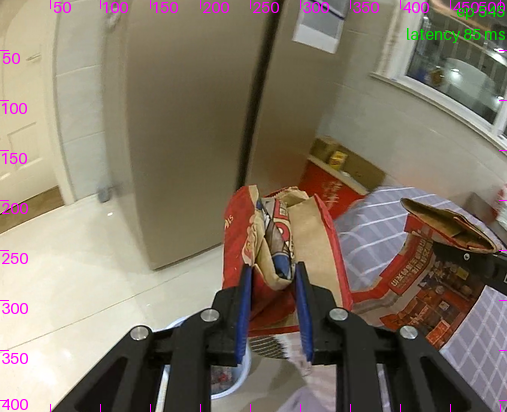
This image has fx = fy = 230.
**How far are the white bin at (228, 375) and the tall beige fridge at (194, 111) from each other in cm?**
84.2cm.

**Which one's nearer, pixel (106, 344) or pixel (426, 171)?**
Pixel (106, 344).

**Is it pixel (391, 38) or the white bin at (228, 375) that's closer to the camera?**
The white bin at (228, 375).

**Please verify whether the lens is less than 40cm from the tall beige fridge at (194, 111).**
No.

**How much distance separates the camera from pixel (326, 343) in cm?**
6.2cm.

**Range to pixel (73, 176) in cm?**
109.9cm.

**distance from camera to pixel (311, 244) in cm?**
12.7cm.

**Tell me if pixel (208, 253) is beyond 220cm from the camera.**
No.

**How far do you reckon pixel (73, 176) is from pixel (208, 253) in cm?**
97.1cm.

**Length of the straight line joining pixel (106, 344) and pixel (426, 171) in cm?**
175.3cm.

